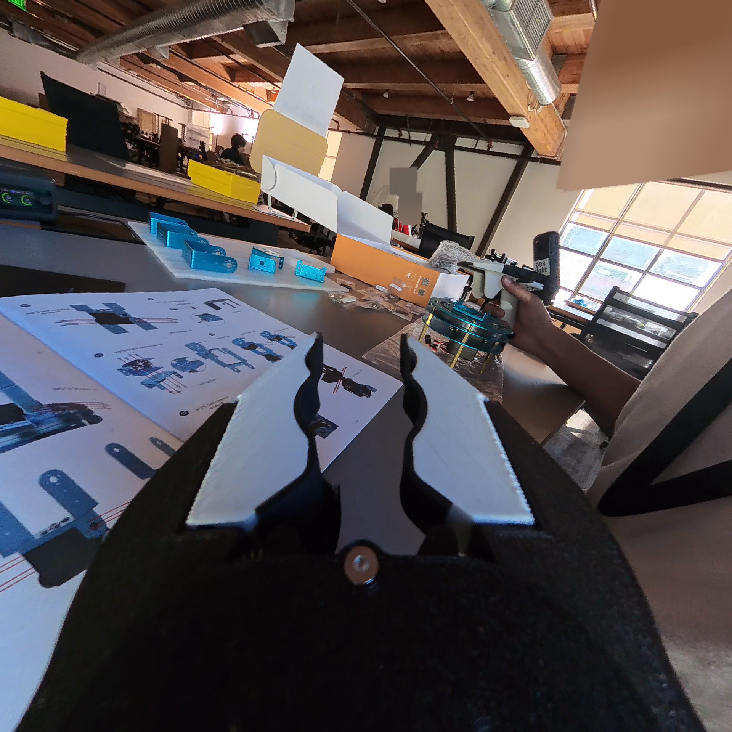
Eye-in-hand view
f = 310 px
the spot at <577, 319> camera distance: 2.27 m
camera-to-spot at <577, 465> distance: 1.87 m
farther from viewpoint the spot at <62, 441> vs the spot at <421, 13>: The spot at <421, 13>
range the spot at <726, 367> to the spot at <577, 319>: 2.47 m
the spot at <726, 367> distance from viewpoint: 0.21 m
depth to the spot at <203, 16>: 4.11 m
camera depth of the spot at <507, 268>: 0.52 m
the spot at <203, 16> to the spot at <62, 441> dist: 6.49 m
